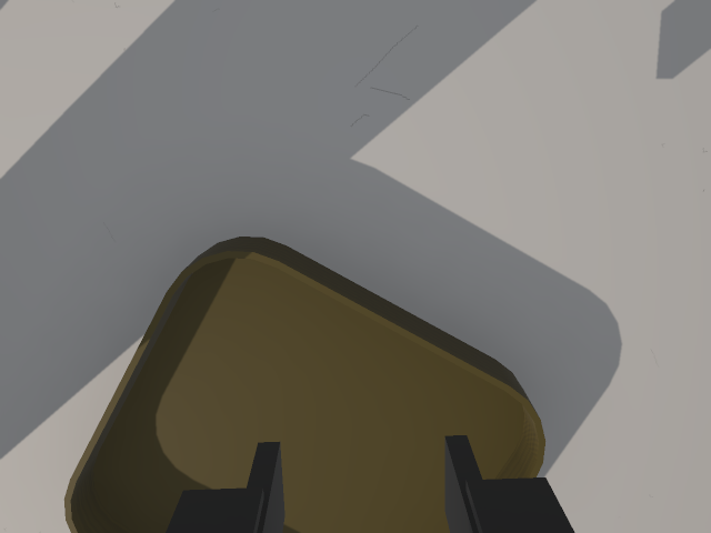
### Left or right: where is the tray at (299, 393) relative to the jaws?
left

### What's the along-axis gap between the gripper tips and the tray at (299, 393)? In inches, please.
3

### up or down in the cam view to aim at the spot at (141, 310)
up

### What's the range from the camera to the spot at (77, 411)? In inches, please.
9

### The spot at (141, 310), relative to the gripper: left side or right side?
left

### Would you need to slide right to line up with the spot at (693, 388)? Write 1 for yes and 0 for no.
1

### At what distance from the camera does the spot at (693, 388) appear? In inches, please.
9

